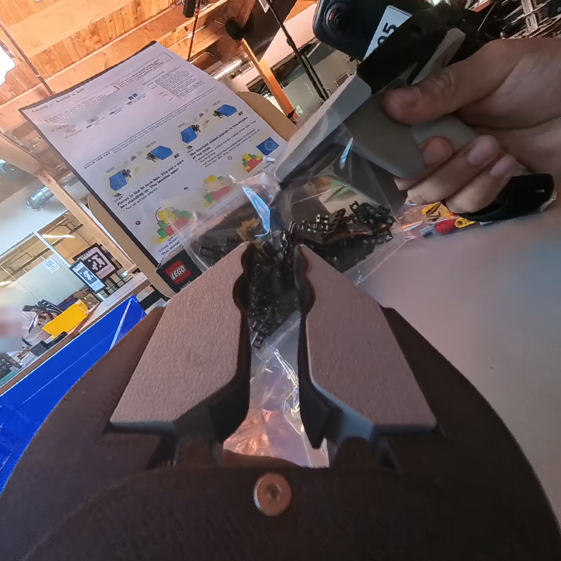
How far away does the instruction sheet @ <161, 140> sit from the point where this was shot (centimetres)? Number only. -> 49.2
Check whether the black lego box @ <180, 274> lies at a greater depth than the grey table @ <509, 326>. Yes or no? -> Yes
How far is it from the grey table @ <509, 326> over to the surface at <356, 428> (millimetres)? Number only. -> 155
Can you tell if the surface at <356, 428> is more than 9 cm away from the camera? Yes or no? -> No
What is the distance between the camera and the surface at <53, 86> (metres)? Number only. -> 4.488
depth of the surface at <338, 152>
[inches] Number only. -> 6.4
